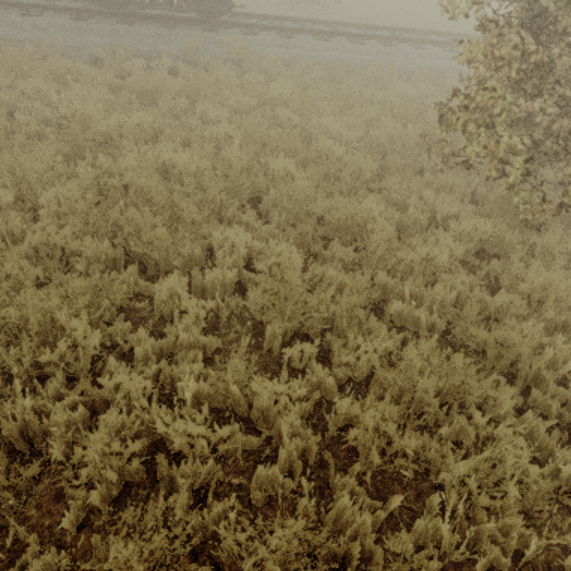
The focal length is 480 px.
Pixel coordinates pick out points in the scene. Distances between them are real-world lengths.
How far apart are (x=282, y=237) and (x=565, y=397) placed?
3.40 meters

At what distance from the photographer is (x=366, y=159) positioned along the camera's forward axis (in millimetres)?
7015

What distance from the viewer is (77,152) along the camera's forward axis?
7235mm

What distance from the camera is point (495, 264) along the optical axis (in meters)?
5.96

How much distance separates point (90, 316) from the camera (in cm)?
460

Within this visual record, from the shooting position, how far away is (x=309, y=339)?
16.4ft

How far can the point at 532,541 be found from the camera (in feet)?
10.1

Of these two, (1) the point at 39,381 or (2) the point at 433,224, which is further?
(2) the point at 433,224

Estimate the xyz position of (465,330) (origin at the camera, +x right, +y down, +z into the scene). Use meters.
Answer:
(1.93, 0.46, 4.98)

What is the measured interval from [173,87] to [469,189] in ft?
19.7

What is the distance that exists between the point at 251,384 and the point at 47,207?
3.56 m

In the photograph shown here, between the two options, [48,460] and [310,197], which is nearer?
[48,460]

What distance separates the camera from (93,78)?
962 centimetres

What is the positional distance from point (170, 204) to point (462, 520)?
4.62 metres

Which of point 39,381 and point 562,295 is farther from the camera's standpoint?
point 562,295

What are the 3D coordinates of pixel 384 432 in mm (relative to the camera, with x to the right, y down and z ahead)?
(811, 1144, 3906)

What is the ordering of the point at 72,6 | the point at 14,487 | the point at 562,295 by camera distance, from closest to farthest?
1. the point at 14,487
2. the point at 562,295
3. the point at 72,6

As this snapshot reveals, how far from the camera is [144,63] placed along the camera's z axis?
10.3 meters

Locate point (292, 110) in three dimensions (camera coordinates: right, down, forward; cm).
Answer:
(17, -344, 902)

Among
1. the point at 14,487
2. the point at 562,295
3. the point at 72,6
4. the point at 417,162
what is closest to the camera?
the point at 14,487

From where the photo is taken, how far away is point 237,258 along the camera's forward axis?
5451mm

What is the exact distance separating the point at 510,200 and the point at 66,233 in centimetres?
571

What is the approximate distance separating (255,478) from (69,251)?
3129 mm
